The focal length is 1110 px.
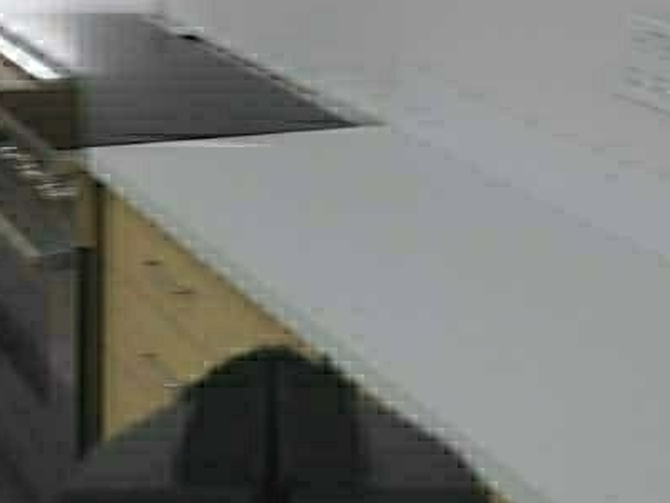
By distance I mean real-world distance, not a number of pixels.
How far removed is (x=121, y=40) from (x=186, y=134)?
1.769 feet

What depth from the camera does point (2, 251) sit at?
5.969ft

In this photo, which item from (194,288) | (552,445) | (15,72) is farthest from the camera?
(15,72)

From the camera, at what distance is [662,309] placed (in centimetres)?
125.7

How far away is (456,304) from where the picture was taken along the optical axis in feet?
4.00

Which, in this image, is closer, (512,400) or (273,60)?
(512,400)

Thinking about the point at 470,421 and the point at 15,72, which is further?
the point at 15,72

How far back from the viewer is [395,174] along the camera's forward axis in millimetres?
1584

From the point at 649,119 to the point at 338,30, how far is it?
25.18 inches

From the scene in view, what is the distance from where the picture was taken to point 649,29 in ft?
4.51

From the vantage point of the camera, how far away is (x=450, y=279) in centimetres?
127.7

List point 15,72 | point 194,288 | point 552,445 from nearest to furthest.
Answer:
point 552,445 → point 194,288 → point 15,72

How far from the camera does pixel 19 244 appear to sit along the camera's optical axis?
1.67m

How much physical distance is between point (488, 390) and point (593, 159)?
1.704ft

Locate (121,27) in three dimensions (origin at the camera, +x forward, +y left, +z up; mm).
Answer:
(2233, 427, 446)

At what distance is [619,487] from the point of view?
0.93m

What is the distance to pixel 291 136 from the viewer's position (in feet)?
5.62

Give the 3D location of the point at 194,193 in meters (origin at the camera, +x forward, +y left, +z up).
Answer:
(1.456, 0.184, 0.077)

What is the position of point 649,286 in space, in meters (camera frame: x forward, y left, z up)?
(1.316, -0.367, -0.042)

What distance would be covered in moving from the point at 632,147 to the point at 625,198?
0.07 m

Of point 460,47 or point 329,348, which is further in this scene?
point 460,47

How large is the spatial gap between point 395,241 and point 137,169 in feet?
1.27

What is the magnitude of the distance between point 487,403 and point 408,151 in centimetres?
71.8
